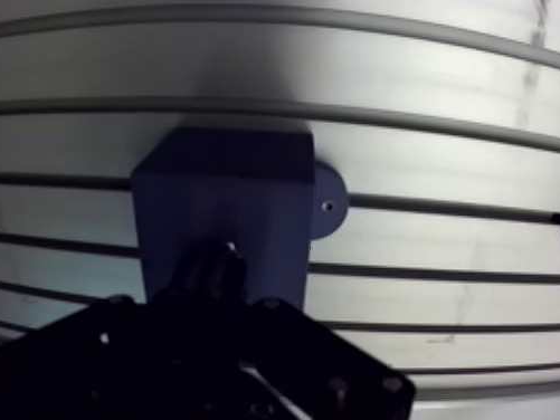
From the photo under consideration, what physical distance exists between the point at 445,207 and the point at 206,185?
15.1 centimetres

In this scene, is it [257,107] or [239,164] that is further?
[257,107]

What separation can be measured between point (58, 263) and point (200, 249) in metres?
0.170

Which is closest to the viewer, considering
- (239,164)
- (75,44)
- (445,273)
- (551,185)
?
(239,164)

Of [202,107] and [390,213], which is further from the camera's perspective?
[390,213]

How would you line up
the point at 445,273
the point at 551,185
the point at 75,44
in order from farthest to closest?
the point at 445,273 > the point at 551,185 > the point at 75,44

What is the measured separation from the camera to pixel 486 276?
271 millimetres

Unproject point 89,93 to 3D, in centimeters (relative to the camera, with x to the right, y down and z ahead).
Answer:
(-10.7, -6.6, 21.9)

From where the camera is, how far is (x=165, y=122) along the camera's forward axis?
22.6 centimetres

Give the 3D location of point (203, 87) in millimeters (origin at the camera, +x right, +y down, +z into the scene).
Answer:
(-40, -64, 215)

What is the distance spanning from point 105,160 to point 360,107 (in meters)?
0.149

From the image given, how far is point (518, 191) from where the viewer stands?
232 millimetres

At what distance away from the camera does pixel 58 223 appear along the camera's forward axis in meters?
0.265

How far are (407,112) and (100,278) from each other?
23.1 centimetres

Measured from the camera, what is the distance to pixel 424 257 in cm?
26.0

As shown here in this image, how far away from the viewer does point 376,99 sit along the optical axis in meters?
0.213

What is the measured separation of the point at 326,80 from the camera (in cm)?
21.0

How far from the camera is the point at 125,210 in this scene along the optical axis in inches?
10.10

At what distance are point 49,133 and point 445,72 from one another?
0.230 meters

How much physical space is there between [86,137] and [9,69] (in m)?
0.069

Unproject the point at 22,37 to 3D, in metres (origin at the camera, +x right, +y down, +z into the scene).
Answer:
(-0.150, -0.101, 0.202)

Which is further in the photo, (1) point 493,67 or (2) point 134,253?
(2) point 134,253

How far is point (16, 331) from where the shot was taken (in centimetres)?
32.8
